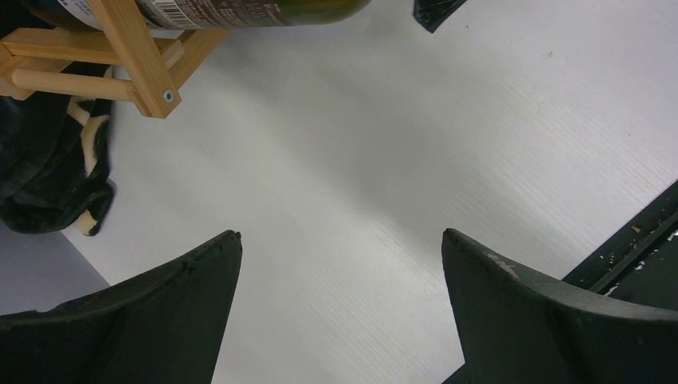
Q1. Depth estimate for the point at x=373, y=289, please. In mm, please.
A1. 342 millimetres

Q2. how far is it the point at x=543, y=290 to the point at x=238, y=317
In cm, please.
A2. 35.9 centimetres

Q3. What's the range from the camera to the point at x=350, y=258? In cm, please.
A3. 34.5 centimetres

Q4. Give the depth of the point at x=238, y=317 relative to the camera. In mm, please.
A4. 381 millimetres

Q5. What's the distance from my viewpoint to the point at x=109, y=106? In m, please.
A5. 0.383 metres

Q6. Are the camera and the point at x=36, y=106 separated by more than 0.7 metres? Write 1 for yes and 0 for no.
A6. 0

